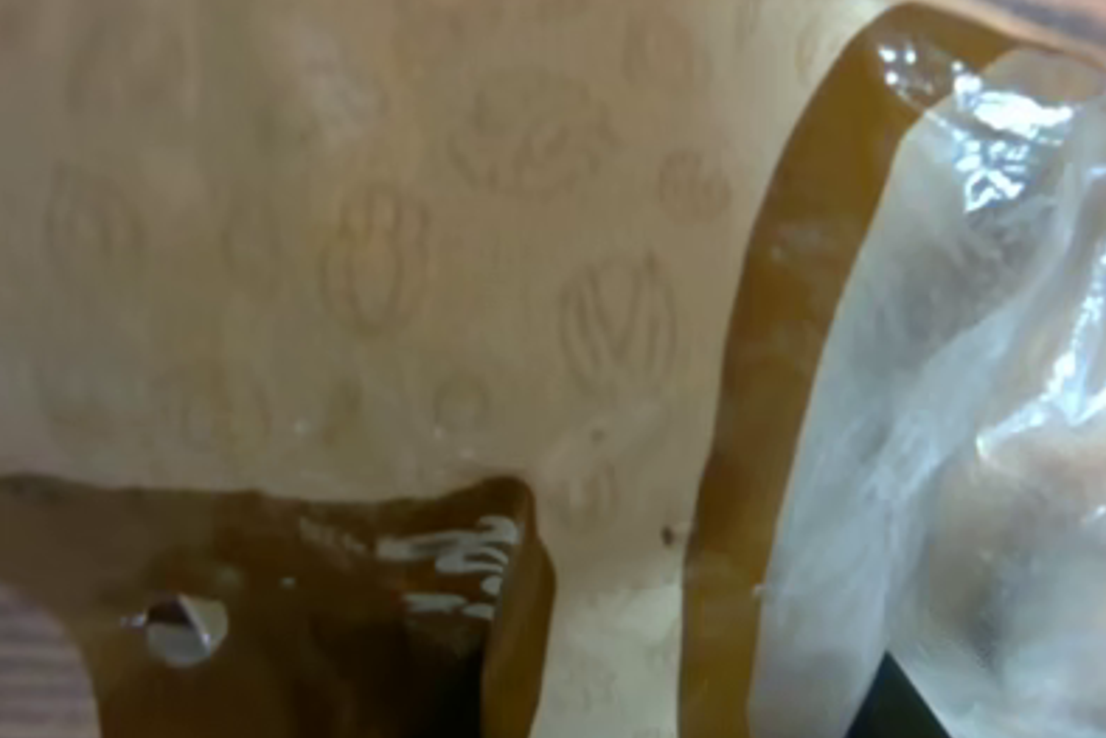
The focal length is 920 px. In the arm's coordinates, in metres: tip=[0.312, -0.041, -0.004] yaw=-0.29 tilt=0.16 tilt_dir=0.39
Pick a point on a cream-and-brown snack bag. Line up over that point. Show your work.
Cream-and-brown snack bag: at (400, 231)
Spot straight below the gripper: (653, 700)
Gap right in the picture ≈ -0.022 m
Gap up in the picture ≈ 0.049 m
Picture right, in the arm's axes = (cos(yaw), sin(yaw)) = (cos(-0.29), sin(-0.29)) = (0.958, -0.286)
Picture up, in the arm's axes = (-sin(yaw), cos(yaw)) = (0.286, 0.958)
Move = gap right × picture right + gap up × picture up = -0.022 × (0.958, -0.286) + 0.049 × (0.286, 0.958) = (-0.007, 0.053) m
Goal = tip + move = (0.312, -0.041) + (-0.007, 0.053) = (0.305, 0.012) m
Distance to move = √((-0.007)² + 0.053²) = 0.053 m
Lined up before moving (within 0.02 m)? 0.053 ≥ 0.02, so no
